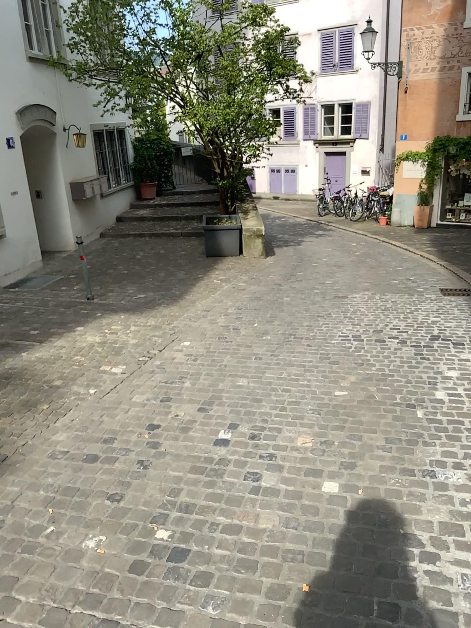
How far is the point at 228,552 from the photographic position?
2.19 metres

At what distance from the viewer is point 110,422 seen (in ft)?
11.1

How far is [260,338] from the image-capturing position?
16.2 ft

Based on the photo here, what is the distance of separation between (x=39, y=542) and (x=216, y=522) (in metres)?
0.78

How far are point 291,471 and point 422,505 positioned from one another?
2.17ft

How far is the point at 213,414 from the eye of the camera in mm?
3445

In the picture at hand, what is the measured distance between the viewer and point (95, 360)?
447 cm

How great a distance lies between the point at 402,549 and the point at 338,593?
0.38m

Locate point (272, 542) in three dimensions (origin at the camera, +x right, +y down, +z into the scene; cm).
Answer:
(16, 101, 224)

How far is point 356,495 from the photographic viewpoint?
253 centimetres

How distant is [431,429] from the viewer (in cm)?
310

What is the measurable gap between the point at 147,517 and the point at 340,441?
1203mm

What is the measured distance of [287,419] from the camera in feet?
10.9

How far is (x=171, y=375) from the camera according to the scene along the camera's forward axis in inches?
163

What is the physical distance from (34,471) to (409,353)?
305 centimetres

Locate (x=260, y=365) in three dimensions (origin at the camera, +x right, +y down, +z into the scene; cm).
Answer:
(21, 48, 427)

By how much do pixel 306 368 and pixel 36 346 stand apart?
2476 mm

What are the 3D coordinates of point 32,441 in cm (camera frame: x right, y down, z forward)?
(-123, 82, 317)
